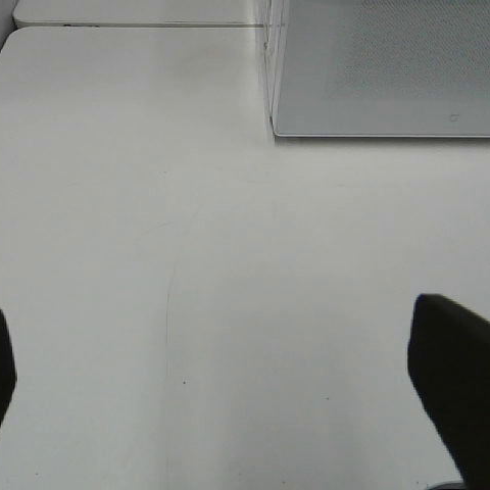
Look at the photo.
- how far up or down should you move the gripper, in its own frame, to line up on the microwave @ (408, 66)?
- 0.042 m up
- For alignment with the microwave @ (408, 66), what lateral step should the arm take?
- 0.181 m right
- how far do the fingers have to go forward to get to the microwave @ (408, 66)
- 0.371 m
